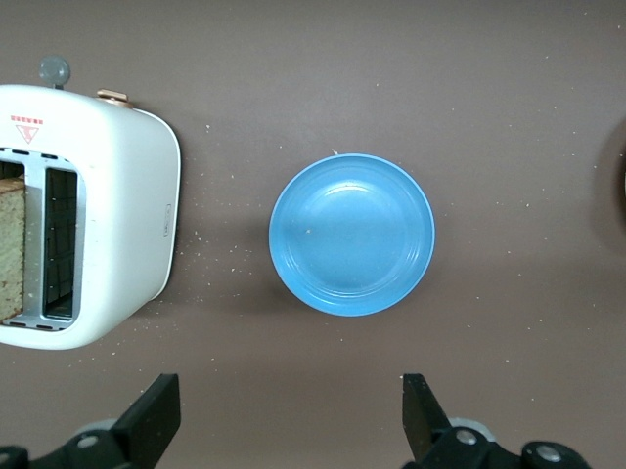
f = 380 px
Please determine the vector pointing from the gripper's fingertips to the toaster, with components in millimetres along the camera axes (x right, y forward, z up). [-163, 132, 125]
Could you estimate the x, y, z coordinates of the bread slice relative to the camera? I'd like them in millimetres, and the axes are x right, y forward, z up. [-237, 293, 40]
